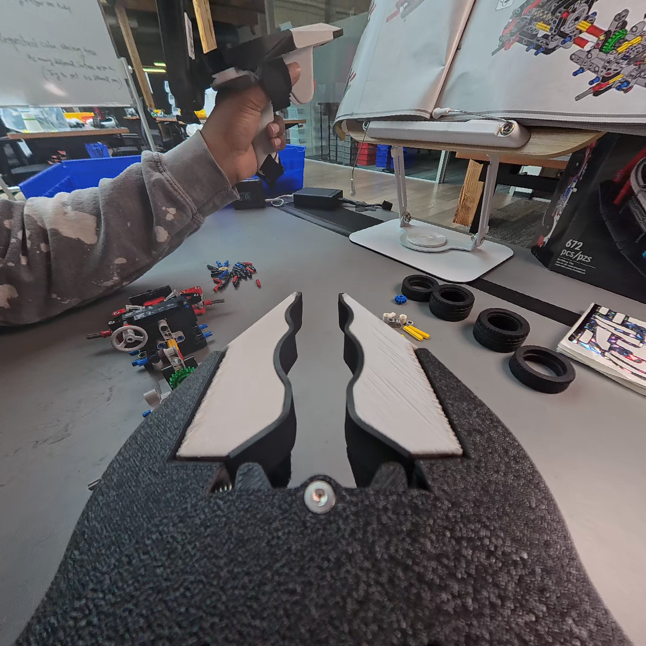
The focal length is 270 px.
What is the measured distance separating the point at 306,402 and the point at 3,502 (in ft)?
0.64

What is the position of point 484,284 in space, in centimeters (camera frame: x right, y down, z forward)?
(20.9, -5.0, 35.2)

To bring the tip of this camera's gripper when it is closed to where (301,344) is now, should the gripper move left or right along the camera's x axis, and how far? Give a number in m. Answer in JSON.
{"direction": "left", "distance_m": 0.022}

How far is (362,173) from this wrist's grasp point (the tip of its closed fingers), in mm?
4968

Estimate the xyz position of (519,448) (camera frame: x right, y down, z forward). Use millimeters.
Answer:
(47, 30, 64)

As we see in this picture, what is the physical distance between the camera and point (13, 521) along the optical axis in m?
0.16

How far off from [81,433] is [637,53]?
0.51 m

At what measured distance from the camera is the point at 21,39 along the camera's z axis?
1520 mm

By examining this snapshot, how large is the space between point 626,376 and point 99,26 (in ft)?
9.37

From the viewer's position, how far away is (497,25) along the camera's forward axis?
0.27 meters

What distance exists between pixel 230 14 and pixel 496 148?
7480 mm

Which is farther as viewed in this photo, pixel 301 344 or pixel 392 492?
pixel 301 344

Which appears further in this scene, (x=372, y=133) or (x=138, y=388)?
(x=372, y=133)

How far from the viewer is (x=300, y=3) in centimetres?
438.9

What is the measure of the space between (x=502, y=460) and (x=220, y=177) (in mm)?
352

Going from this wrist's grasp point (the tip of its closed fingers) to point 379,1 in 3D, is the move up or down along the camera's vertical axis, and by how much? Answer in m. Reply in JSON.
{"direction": "up", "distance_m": 0.405}

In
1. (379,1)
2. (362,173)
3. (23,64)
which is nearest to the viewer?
(379,1)

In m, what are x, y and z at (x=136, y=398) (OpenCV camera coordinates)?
(-0.154, 0.062, 0.224)

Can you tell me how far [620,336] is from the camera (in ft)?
0.83

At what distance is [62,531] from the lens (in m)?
0.15

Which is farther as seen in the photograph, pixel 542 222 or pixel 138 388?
pixel 542 222

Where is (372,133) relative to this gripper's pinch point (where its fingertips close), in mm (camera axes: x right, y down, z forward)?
(68, -248, 224)

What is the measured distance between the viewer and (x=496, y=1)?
266mm

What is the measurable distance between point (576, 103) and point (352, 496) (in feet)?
1.16

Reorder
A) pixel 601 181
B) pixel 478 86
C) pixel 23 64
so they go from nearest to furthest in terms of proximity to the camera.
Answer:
pixel 478 86
pixel 601 181
pixel 23 64

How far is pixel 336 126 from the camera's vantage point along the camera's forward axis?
450 millimetres

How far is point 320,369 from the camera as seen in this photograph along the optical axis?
0.801 ft
